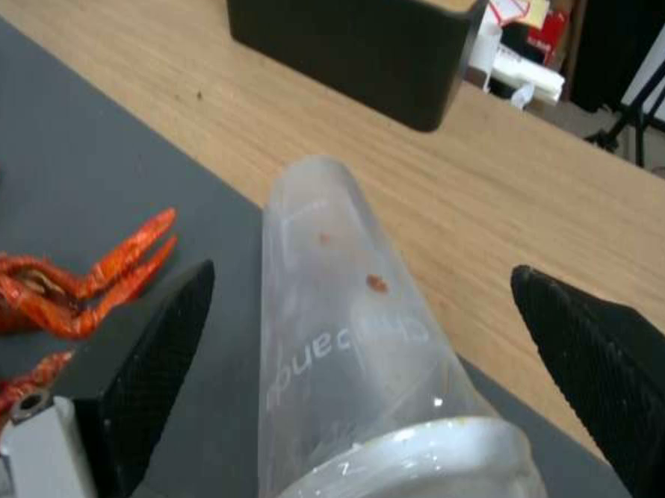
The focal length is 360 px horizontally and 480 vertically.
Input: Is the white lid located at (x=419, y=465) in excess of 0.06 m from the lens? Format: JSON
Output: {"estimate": true}
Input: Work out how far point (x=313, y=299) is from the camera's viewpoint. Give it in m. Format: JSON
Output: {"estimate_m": 0.120}
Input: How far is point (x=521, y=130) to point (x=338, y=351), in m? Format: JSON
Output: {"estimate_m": 0.313}
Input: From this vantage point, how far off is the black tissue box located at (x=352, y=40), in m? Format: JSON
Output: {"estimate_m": 0.304}
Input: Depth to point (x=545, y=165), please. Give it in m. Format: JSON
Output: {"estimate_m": 0.314}
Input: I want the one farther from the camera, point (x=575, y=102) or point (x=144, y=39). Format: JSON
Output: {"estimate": "point (x=575, y=102)"}
